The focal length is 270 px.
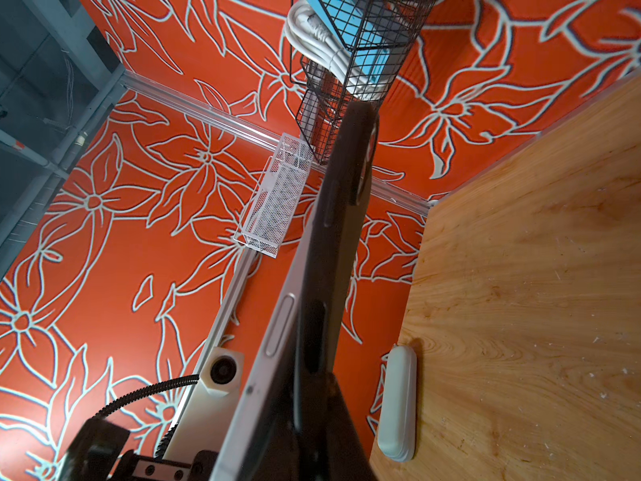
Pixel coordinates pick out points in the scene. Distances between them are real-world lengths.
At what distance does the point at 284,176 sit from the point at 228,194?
0.21 m

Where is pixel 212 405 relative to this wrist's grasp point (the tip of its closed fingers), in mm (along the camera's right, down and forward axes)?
(-93, 86, 140)

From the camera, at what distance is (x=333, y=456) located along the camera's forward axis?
0.212ft

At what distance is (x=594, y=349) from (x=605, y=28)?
0.35 meters

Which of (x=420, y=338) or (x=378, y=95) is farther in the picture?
(x=420, y=338)

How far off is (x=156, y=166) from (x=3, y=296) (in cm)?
44.2

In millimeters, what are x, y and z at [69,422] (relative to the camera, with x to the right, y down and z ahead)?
(-554, 374, 584)

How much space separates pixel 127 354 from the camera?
2.059ft

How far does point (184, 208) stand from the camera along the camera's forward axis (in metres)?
0.72

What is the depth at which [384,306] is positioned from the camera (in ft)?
2.46

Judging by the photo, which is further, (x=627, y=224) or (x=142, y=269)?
(x=142, y=269)

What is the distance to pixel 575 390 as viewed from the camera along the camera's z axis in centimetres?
27.5

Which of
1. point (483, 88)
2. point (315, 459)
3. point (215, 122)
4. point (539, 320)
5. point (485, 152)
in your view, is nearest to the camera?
point (315, 459)

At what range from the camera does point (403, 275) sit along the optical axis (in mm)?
776

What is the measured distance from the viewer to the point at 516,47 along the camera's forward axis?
14.82 inches

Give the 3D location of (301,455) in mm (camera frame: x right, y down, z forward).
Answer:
(-5, 47, 65)

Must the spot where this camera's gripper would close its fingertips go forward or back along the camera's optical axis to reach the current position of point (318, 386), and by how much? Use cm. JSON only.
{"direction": "back", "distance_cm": 2.4}

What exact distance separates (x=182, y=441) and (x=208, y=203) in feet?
2.00

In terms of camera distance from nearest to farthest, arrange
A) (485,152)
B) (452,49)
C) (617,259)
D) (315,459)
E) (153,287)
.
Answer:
(315,459) → (617,259) → (452,49) → (485,152) → (153,287)

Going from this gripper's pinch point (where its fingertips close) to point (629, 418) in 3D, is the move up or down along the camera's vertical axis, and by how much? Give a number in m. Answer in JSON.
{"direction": "down", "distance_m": 0.088}

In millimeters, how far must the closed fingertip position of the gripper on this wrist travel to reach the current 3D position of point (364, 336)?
667

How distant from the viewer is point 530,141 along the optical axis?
0.48 m

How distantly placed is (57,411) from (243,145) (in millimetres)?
736

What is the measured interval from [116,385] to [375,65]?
789 mm

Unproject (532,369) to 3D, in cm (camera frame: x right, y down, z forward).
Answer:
(24.8, 14.1, 32.4)

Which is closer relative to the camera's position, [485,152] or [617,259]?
[617,259]

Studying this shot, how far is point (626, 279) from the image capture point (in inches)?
10.48
